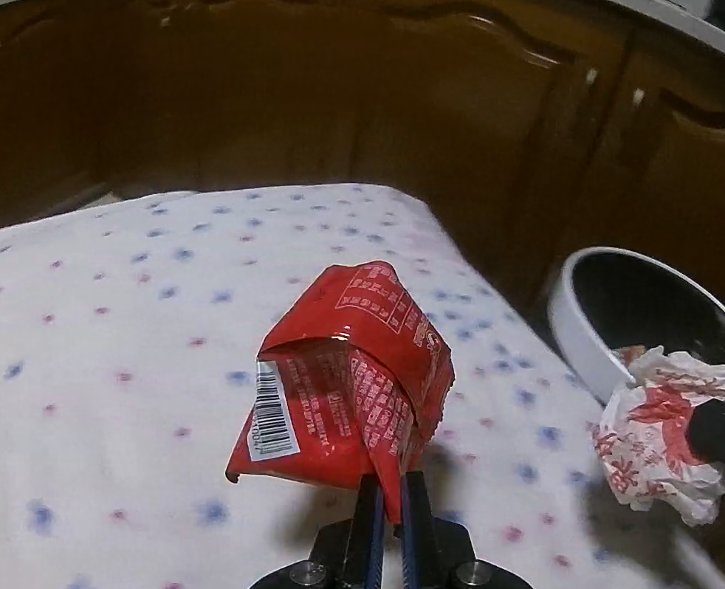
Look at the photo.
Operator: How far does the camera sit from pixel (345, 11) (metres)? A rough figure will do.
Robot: about 0.69 m
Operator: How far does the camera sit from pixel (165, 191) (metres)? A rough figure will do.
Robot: about 1.18 m
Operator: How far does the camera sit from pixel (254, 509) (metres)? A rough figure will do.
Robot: about 0.17 m
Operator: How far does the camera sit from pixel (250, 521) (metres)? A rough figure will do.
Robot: about 0.16 m
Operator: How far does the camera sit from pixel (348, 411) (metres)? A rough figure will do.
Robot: about 0.13 m
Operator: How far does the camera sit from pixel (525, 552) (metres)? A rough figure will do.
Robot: about 0.16 m
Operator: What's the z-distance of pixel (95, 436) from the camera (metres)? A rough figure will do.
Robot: about 0.18 m
